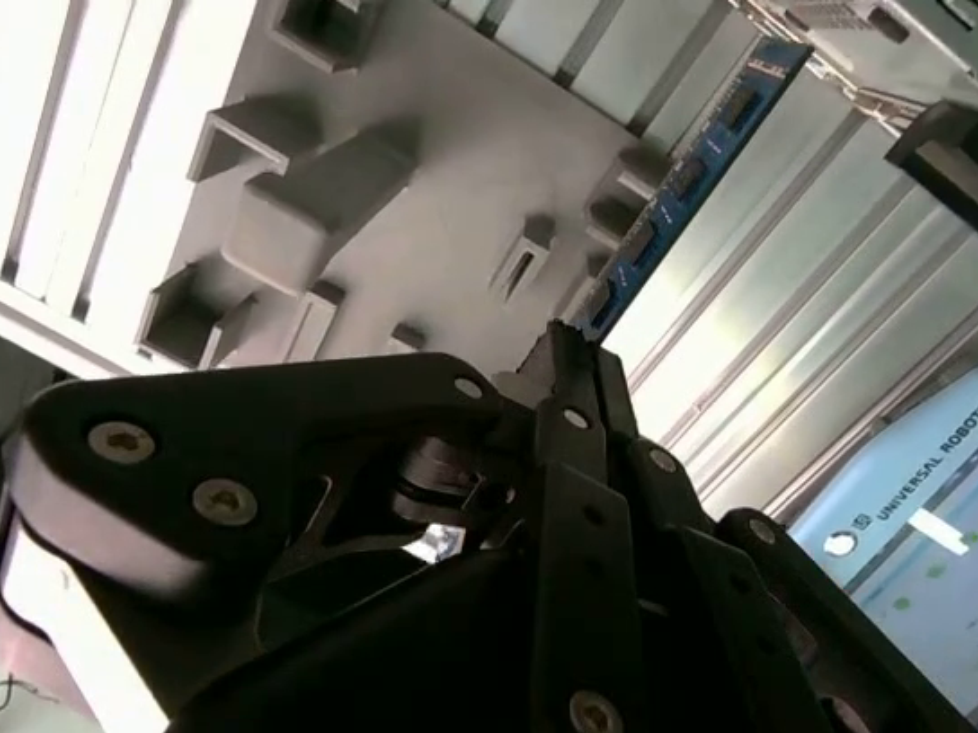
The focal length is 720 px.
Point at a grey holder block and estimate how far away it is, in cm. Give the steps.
Pixel: (272, 130)
Edges: (199, 141), (319, 131)
Size in pixels = sqrt((319 - 199)**2 + (141 - 131)**2) = 120 px
Actual size ~ 5.5 cm
Distance = focal length * actual size / size in pixels = 720 * 5.5 / 120 = 33.0 cm
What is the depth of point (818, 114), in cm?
31.6
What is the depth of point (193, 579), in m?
0.069
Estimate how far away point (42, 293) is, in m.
0.390
